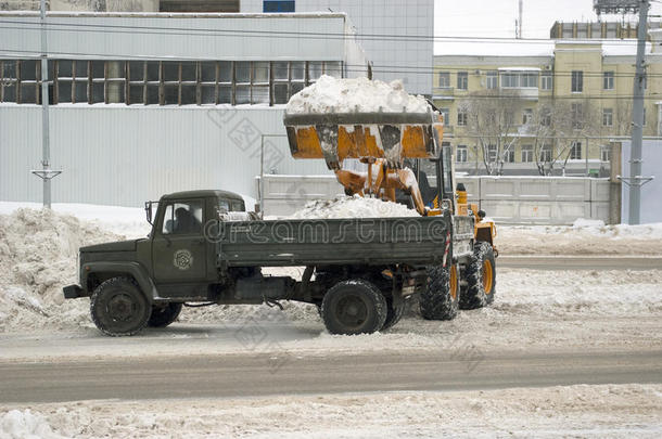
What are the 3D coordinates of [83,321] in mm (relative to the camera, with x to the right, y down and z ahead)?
(-3782, 1556, 14344)

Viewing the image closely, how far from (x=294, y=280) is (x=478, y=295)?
11.7 ft

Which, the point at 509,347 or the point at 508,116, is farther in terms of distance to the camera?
the point at 508,116

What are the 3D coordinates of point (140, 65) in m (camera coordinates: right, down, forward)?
(-7.24, -5.86, 35.75)

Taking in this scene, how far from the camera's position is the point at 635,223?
30484 mm

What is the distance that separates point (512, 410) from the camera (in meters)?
7.87

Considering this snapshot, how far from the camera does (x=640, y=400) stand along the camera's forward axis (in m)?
8.14

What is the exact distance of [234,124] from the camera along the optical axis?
35344 millimetres

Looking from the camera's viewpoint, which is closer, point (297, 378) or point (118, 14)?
point (297, 378)

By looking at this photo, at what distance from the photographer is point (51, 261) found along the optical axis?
16391 mm

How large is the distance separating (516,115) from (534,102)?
7.63 meters

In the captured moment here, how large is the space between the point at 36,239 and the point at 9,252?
0.74 m

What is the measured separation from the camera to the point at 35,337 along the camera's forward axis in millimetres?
12977

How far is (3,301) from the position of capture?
47.8 feet

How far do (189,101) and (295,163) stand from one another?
477 centimetres

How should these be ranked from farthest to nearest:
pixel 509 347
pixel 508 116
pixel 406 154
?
1. pixel 508 116
2. pixel 406 154
3. pixel 509 347

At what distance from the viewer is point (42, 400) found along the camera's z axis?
340 inches

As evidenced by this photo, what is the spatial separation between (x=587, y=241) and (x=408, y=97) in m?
17.4

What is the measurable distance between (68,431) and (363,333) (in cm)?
546

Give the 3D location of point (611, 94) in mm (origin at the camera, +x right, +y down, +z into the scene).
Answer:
(19930, -8866, 66812)

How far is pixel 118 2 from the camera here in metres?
49.9

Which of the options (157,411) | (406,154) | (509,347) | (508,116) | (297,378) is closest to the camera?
(157,411)

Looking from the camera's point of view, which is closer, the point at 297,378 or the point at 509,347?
the point at 297,378
